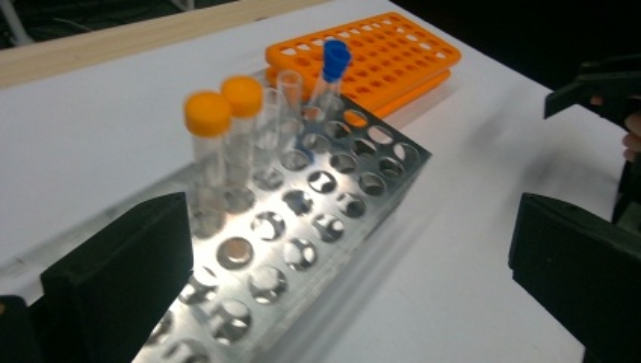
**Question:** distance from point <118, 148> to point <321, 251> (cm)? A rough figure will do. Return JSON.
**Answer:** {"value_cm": 21}

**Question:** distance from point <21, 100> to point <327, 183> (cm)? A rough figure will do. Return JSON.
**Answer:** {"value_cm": 29}

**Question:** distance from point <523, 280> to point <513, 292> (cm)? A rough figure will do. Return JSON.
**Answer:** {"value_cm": 23}

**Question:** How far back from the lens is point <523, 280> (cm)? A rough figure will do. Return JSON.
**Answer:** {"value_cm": 8}

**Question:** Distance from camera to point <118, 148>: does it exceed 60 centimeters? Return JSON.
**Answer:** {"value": false}

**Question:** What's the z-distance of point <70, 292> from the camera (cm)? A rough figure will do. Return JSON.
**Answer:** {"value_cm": 5}

